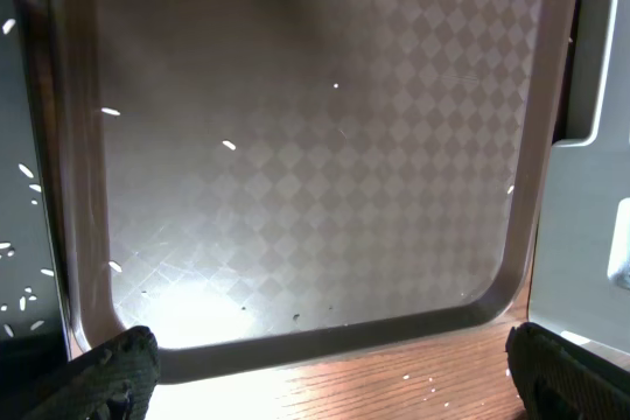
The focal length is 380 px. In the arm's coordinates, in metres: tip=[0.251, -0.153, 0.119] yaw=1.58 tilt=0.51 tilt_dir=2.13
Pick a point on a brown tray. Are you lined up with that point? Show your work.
Brown tray: at (326, 239)
Where the gripper would land: (230, 229)
Offset right in the image ≈ 0.057 m
Offset up in the image ≈ -0.012 m
Image right, in the arm's axes = (cos(yaw), sin(yaw)) = (cos(1.58), sin(1.58)) = (-0.009, 1.000)
Image up, in the arm's axes = (-sin(yaw), cos(yaw)) = (-1.000, -0.009)
Move = offset right * image right + offset up * image up = 0.057 * (-0.009, 1.000) + (-0.012) * (-1.000, -0.009) = (0.011, 0.057) m
Goal = tip + move = (0.251, -0.153) + (0.011, 0.057) = (0.262, -0.096) m
Distance to move = sqrt(0.011^2 + 0.057^2) = 0.058 m
Lined up (within 0.02 m)? 0.058 >= 0.02, so no
